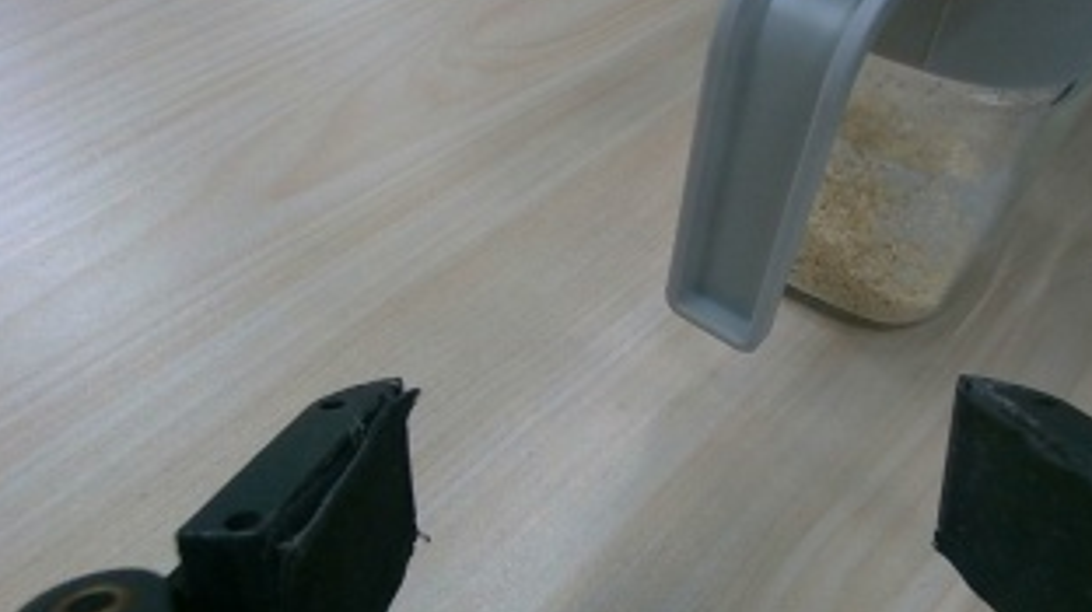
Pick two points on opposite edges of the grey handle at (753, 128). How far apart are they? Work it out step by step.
True span ≈ 2.2 cm
Endpoints: (700, 106), (827, 158)
Apparent span = √((827 − 700)² + (158 − 106)²) = 137 px
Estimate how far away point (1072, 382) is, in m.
0.178
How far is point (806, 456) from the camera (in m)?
0.164
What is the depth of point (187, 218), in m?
0.198
